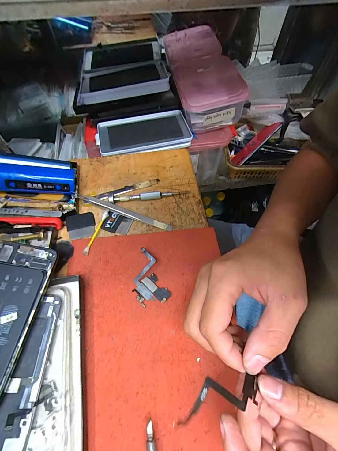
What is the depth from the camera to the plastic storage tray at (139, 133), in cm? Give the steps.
Opposite edges: (97, 140), (189, 127)
Physical size parallel to the image plane ≈ 19.3 cm
Size in pixels = √((189 - 97)² + (140 - 127)²) = 93 px
Focal length ≈ 220 px
Distance = focal length × physical size / size in pixels = 220 × 19.3 / 93 = 45.7 cm
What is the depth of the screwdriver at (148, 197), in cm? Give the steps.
Opposite edges: (108, 200), (188, 192)
Physical size parallel to the image plane ≈ 12.7 cm
Size in pixels = √((188 - 108)² + (200 - 192)²) = 80 px
Distance = focal length × physical size / size in pixels = 220 × 12.7 / 80 = 34.9 cm
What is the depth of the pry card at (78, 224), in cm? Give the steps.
Opposite edges: (66, 228), (95, 224)
Physical size parallel to the image plane ≈ 4.3 cm
Size in pixels = √((95 - 66)² + (228 - 224)²) = 29 px
Distance = focal length × physical size / size in pixels = 220 × 4.3 / 29 = 32.6 cm
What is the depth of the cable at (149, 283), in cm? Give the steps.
Opposite edges: (141, 247), (165, 301)
Physical size parallel to the image plane ≈ 7.3 cm
Size in pixels = √((165 - 141)² + (301 - 247)²) = 59 px
Distance = focal length × physical size / size in pixels = 220 × 7.3 / 59 = 27.2 cm
